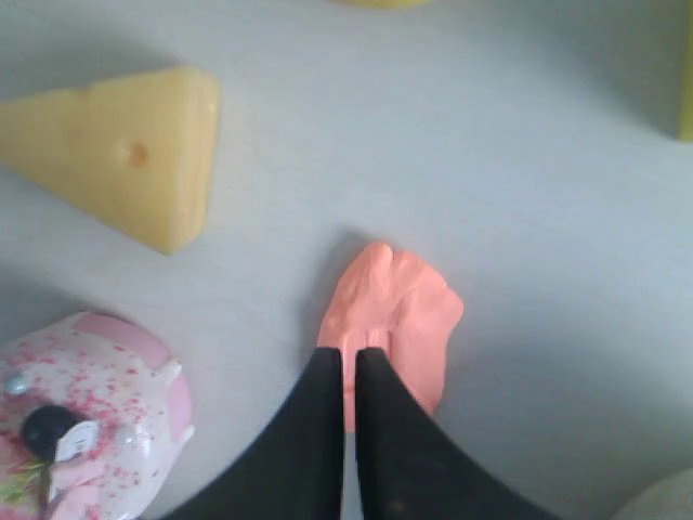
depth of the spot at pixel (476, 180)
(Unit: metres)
0.18
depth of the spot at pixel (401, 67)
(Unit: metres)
0.17
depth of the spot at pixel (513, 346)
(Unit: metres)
0.20
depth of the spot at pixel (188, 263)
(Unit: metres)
0.20
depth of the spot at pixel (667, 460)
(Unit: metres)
0.20
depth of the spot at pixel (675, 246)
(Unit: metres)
0.18
